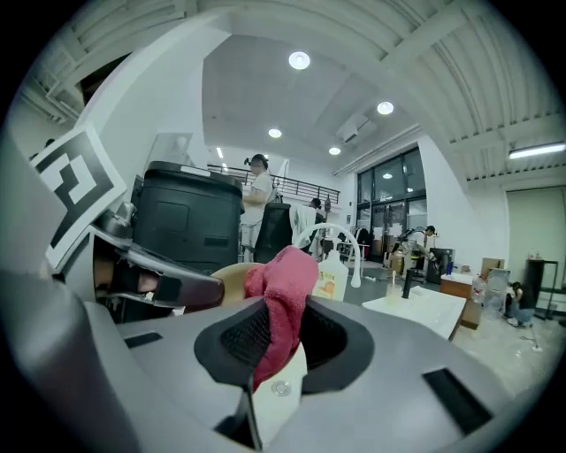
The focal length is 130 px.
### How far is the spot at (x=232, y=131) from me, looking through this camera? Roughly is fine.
4.7 metres

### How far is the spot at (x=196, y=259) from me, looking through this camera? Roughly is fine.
0.6 metres

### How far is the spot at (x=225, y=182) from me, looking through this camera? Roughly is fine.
0.6 metres

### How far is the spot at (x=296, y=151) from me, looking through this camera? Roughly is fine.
5.8 metres

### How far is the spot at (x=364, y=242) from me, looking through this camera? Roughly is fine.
5.0 metres

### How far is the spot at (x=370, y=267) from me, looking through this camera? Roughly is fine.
3.8 metres

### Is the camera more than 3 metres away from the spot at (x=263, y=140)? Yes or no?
yes

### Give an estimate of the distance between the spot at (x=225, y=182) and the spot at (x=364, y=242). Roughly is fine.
5.7 metres

